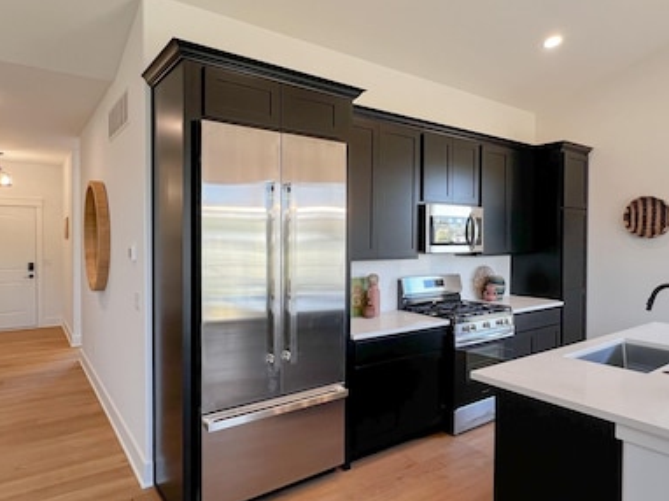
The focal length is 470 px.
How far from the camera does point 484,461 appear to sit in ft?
9.85

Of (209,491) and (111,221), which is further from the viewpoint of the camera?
(111,221)

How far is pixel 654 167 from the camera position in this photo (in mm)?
4179

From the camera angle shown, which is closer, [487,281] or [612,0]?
[612,0]

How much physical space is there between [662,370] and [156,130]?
111 inches

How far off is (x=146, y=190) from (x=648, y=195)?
4.29 metres

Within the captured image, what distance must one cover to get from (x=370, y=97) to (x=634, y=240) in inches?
114

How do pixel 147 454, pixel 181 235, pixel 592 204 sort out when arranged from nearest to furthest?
pixel 181 235
pixel 147 454
pixel 592 204

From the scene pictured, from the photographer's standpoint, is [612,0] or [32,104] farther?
[32,104]

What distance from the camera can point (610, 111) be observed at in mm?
4466

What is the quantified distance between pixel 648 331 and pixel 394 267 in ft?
6.17

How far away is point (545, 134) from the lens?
5.04m

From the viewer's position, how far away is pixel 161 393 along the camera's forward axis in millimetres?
2710

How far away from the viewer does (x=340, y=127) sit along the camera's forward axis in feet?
9.30

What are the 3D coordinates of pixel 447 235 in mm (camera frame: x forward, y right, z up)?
(3886, 964, 124)

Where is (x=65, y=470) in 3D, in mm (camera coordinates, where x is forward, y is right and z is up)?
(3091, -1690, -1395)

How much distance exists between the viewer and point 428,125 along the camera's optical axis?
12.3 feet

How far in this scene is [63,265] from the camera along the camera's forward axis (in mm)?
7794

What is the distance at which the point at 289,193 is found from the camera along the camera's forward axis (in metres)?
2.61

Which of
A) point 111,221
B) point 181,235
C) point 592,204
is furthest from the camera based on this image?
point 592,204

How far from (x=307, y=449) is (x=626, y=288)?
11.6 ft

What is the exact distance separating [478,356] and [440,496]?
1.17 meters

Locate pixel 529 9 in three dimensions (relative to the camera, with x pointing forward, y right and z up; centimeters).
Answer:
(334, 144, 176)
